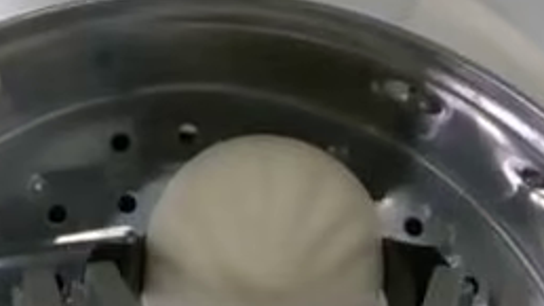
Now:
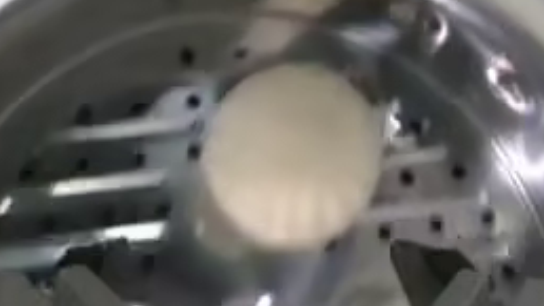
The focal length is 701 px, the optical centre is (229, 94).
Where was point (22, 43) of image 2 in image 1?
out of view
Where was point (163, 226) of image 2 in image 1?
out of view
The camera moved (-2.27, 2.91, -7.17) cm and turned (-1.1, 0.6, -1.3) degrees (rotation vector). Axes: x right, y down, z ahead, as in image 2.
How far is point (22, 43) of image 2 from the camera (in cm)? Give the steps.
Match in image 1: out of view, so can't triangulate
Depth: about 26.2 cm
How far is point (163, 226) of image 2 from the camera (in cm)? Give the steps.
Match in image 1: out of view, so can't triangulate
Depth: about 30.1 cm
